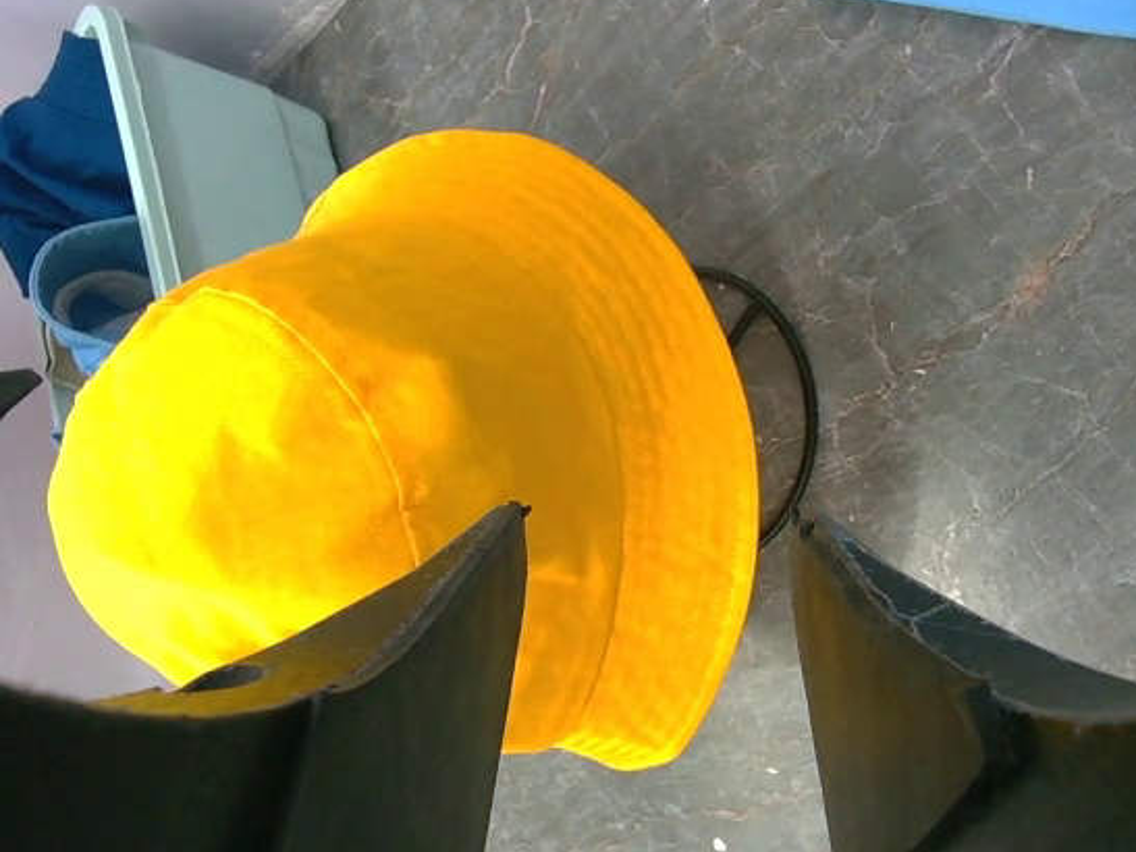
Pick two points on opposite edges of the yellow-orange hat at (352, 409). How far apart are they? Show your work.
Actual size: about 19.2 cm
Endpoints: (109, 359), (756, 493)
Apparent size = sqrt((756 - 109)^2 + (493 - 359)^2) = 661 px
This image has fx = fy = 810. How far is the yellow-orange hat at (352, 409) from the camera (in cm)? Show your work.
Depth = focal length * actual size / apparent size = 810 * 19.2 / 661 = 23.5 cm
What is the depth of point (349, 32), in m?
0.56
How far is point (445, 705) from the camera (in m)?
0.09
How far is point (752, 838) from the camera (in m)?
0.38
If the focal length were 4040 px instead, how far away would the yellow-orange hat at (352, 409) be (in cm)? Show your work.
Depth = focal length * actual size / apparent size = 4040 * 19.2 / 661 = 117.3 cm
